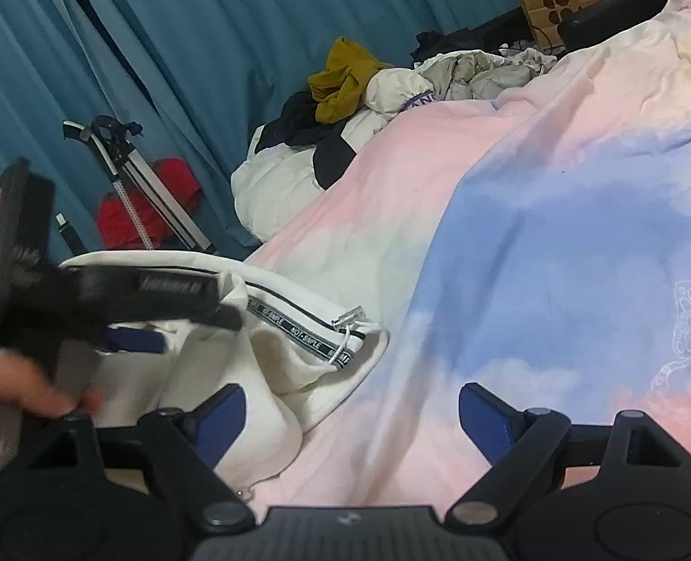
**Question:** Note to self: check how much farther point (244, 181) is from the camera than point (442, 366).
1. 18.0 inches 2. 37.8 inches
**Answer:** 2

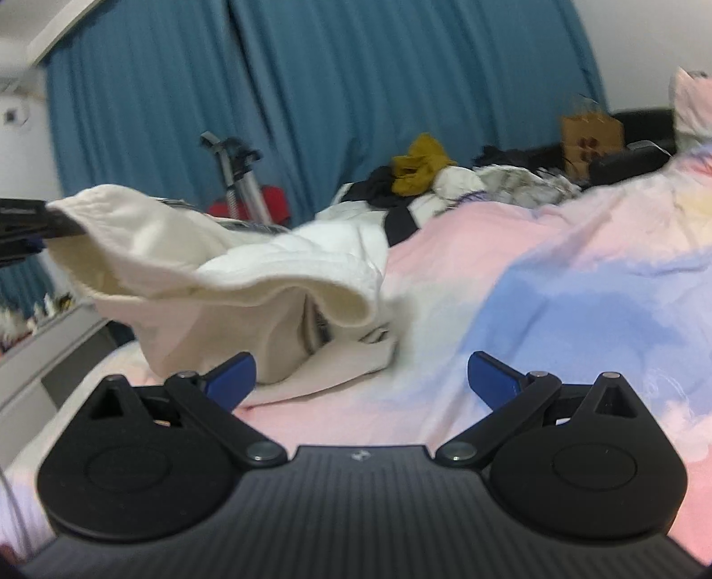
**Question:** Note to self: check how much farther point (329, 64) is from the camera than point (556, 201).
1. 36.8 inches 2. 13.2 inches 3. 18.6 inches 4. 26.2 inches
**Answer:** 2

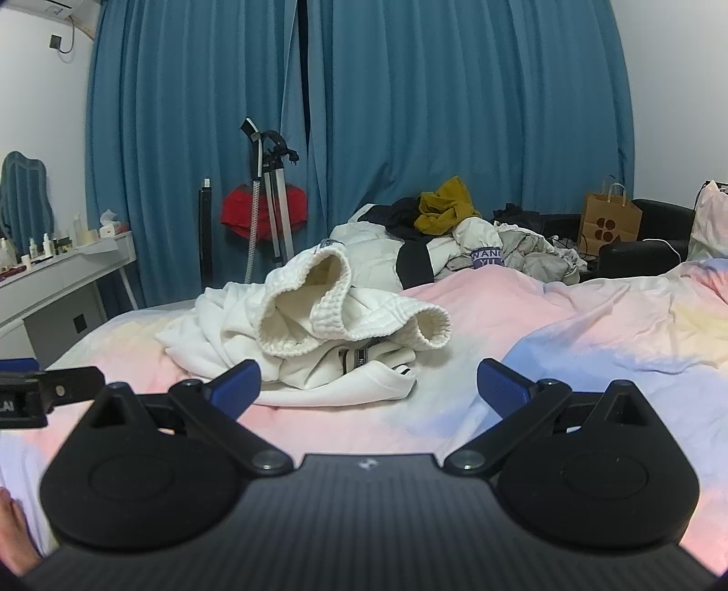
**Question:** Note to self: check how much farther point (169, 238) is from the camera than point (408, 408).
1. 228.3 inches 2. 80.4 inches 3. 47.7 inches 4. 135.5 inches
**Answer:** 3

